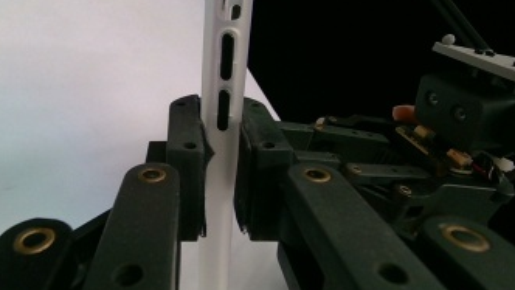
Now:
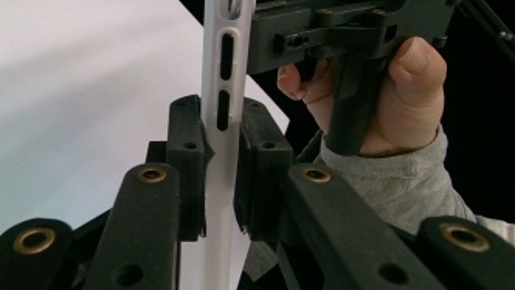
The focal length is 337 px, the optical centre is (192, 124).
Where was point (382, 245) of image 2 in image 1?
on the gripper
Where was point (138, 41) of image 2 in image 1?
hidden
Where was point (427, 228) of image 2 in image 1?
on the gripper
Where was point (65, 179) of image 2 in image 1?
hidden
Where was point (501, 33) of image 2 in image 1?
out of view
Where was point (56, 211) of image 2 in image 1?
hidden
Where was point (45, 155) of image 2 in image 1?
hidden
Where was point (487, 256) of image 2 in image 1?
on the gripper
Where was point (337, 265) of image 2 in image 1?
on the gripper
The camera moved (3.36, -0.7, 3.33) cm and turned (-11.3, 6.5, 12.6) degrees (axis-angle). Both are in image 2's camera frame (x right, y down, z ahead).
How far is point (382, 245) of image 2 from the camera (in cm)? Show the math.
In image 1: it moves with the camera, so can't triangulate
Depth ~ 5.3 cm
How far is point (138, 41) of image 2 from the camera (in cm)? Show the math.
In image 1: hidden, so can't triangulate
Depth ~ 37.6 cm
